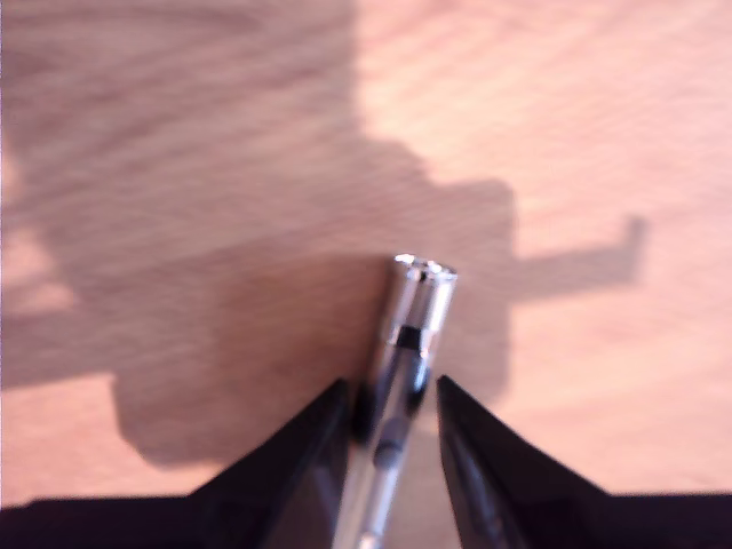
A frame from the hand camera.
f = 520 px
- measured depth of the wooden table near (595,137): 14.1 centimetres
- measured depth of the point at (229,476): 8.6 centimetres
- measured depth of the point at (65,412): 13.9 centimetres
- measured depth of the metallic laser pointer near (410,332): 13.4 centimetres
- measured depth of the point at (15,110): 11.9 centimetres
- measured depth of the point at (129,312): 13.5 centimetres
